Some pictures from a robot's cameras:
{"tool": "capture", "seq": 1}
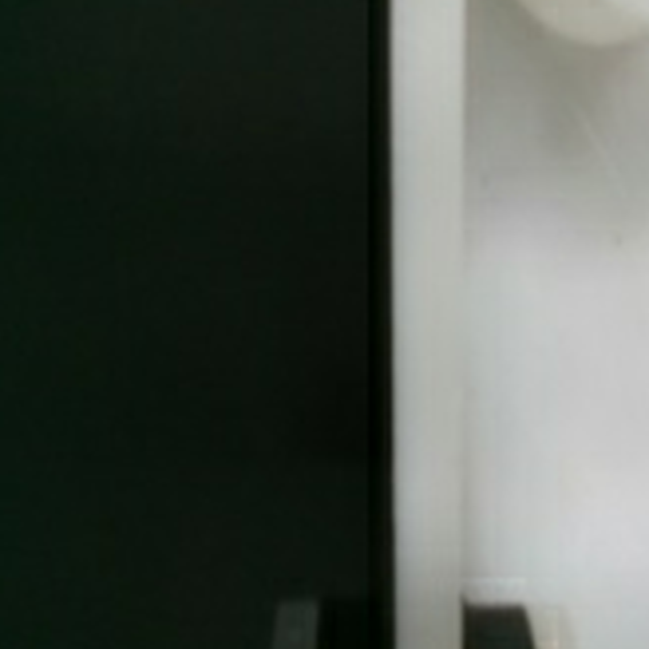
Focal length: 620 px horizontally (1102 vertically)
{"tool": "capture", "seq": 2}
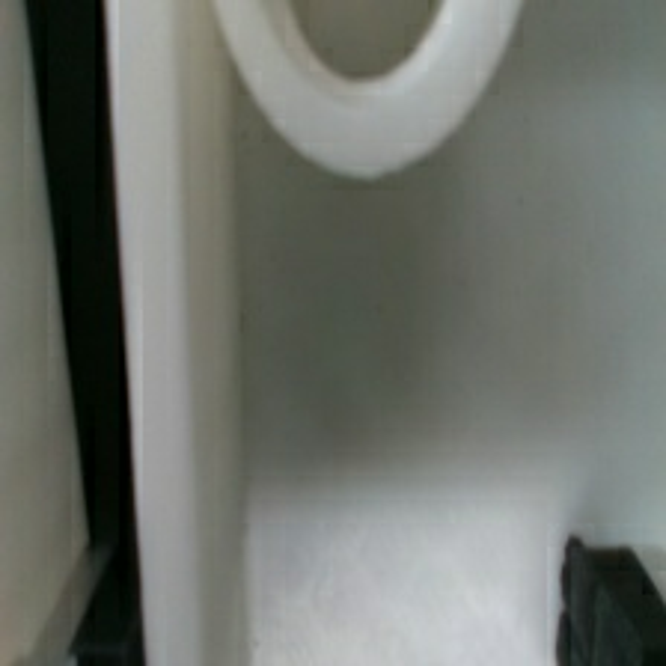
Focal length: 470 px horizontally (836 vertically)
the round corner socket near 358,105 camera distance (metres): 0.073
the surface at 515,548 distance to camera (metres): 0.089
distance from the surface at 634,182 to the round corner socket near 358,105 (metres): 0.047
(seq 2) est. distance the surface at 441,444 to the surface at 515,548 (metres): 0.019
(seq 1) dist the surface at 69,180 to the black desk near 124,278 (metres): 0.012
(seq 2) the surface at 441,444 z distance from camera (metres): 0.086
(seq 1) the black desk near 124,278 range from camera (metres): 0.106
